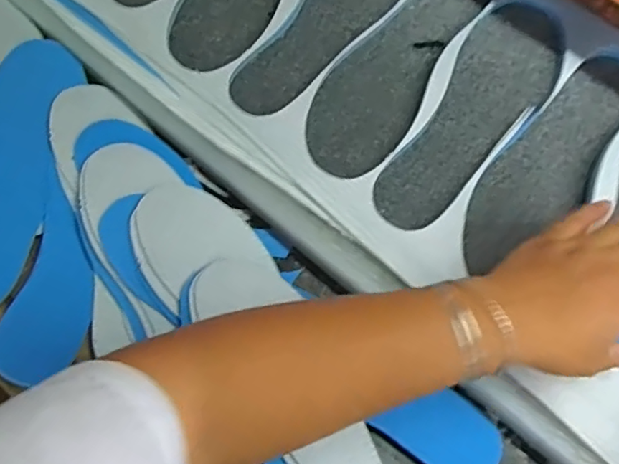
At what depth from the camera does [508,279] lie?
1.245ft

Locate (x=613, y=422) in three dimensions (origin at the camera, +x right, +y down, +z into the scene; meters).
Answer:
(0.218, 0.137, 0.439)

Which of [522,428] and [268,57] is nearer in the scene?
[522,428]

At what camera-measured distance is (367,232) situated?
1.553ft

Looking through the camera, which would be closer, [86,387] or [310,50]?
[86,387]

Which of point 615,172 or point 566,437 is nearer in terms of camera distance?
point 566,437

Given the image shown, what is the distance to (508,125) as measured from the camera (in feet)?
1.71

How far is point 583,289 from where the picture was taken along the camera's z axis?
367mm

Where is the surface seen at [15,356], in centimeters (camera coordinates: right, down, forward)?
(-21.4, 9.0, 40.3)

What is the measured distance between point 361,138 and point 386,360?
235mm

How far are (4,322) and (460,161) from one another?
392 mm

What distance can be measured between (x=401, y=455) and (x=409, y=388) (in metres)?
0.15

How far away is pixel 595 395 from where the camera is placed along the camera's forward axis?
444 mm

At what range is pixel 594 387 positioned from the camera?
0.44 m

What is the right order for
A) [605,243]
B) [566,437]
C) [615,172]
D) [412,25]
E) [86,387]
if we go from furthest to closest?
1. [412,25]
2. [615,172]
3. [566,437]
4. [605,243]
5. [86,387]

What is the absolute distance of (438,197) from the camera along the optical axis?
497 millimetres

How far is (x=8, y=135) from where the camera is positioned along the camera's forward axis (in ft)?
1.54

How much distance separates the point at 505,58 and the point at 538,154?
0.325ft

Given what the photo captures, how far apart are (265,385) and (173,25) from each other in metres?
0.37

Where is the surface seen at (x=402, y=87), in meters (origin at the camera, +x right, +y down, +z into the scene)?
(0.083, -0.132, 0.525)

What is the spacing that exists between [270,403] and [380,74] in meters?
0.33

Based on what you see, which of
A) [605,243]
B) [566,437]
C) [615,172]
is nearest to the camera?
[605,243]

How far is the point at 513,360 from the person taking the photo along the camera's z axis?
35.5 centimetres
